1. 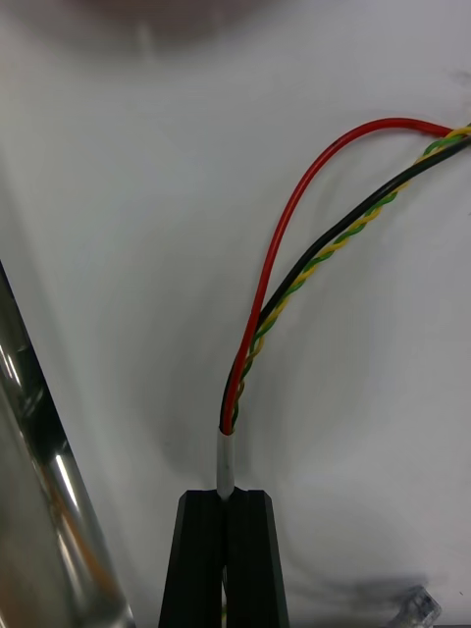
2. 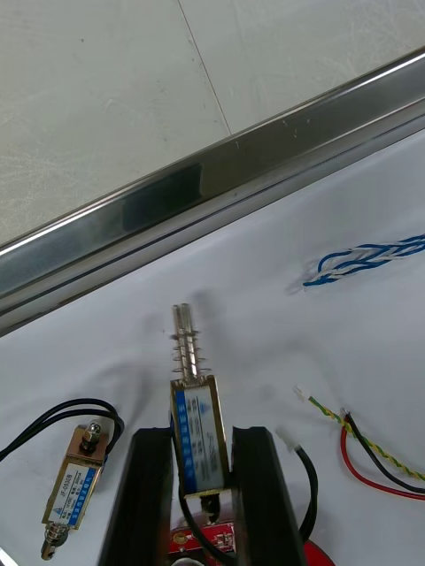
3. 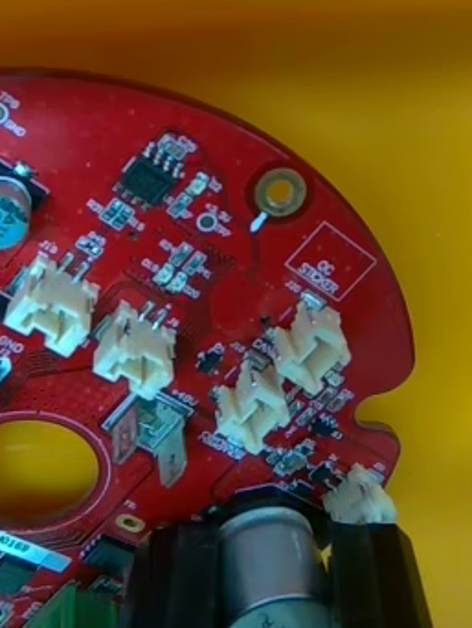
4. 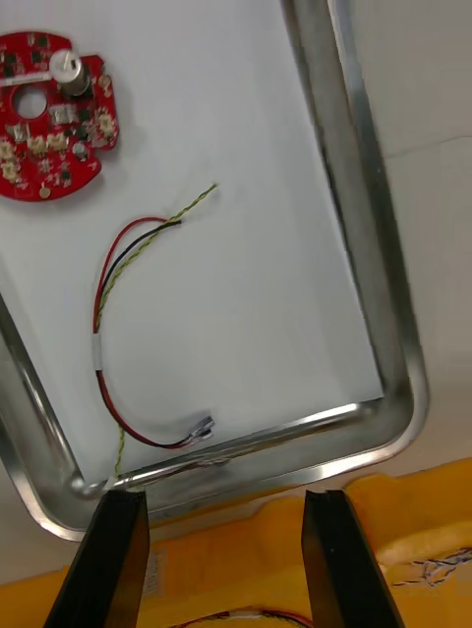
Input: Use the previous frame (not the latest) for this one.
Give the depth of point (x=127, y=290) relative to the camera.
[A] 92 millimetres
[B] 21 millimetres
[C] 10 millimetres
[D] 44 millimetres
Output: [A] 92 millimetres
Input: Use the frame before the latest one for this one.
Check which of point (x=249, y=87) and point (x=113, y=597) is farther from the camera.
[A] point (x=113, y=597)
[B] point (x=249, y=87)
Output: [A] point (x=113, y=597)
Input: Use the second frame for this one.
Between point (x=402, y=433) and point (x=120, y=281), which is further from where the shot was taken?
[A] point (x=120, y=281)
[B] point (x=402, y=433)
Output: [B] point (x=402, y=433)
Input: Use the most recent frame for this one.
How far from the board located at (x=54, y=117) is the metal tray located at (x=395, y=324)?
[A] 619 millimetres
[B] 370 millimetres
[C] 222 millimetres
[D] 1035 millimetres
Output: [C] 222 millimetres
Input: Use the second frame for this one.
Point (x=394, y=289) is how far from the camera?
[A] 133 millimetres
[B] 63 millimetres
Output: [A] 133 millimetres
